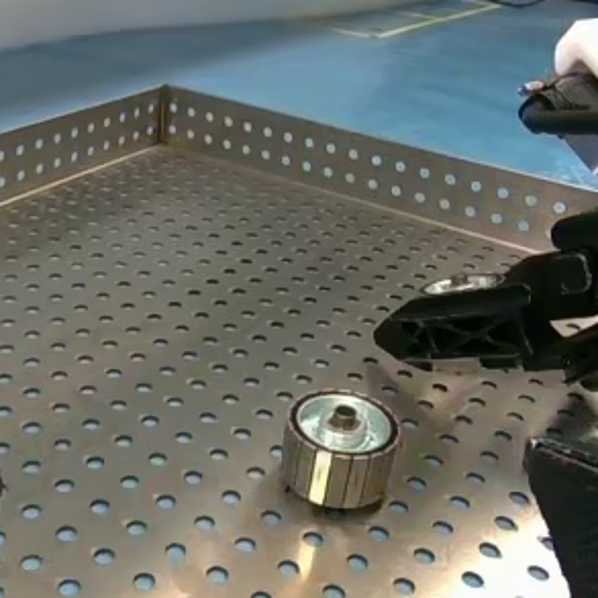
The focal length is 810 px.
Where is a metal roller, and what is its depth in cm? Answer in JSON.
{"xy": [341, 437], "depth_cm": 24.6}
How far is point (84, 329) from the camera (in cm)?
33.7
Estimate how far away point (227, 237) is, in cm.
42.2
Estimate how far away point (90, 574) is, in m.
0.226
